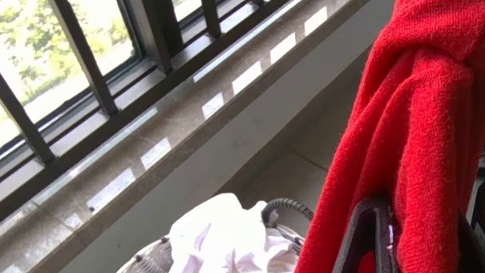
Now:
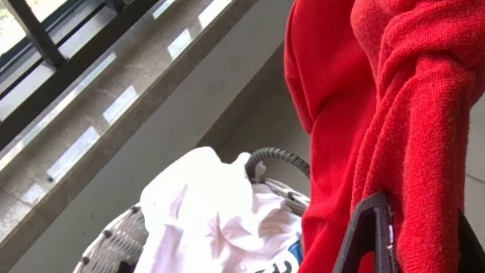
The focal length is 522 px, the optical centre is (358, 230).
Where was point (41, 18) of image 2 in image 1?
[103, 71]
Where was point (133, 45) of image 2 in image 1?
[175, 102]
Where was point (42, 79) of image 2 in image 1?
[97, 124]
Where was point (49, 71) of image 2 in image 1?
[103, 118]
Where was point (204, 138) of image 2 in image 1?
[223, 187]
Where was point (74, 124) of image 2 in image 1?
[118, 164]
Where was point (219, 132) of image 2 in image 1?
[237, 183]
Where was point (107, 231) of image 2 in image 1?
[138, 256]
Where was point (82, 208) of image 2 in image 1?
[114, 236]
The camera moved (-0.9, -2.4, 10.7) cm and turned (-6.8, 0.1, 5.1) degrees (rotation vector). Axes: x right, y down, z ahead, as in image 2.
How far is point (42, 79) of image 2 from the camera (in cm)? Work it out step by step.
Same point in image 1: (97, 124)
Lens distortion: small
Without the rotation = (97, 124) rotated by (6.8, -0.1, -5.1) degrees = (77, 82)
Parallax in x = 77 - 42 = 35 px
Pixels from centre = 77 - 358 = -281 px
Depth = (focal length * move right - pixels from centre * move ahead) / parallax = (522 * (-0.9) - (-281) * 10.7) / 35 = (-469.8 - (-3006.7)) / 35 = 2536.9 / 35 = 72.5 cm
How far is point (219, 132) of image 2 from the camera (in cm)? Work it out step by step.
Same point in image 1: (237, 183)
Lens distortion: small
Without the rotation = (237, 183) rotated by (6.8, -0.1, -5.1) degrees = (227, 131)
Parallax in x = 227 - 219 = 8 px, too small to triangulate
Depth by eye: about 103.7 cm
